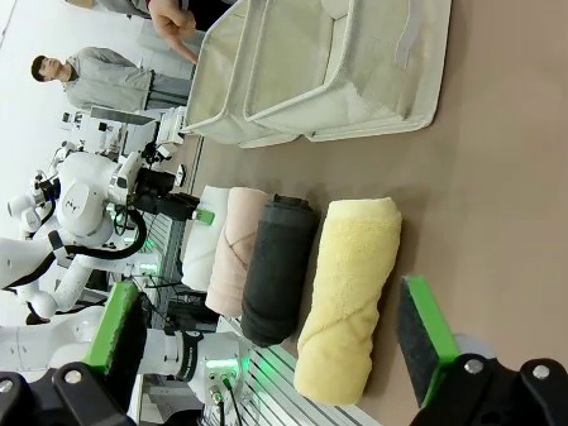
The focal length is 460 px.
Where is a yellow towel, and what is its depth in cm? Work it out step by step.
Pixel: (361, 228)
Endpoints: (314, 291), (376, 305)
Size in pixels = sqrt((376 - 314)^2 + (305 - 291)^2) = 64 px
Physical size: about 6.5 cm
Distance = focal length * physical size / size in pixels = 460 * 6.5 / 64 = 46.7 cm
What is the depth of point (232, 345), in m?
1.06
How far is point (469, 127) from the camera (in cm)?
42.9
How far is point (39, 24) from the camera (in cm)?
389.8
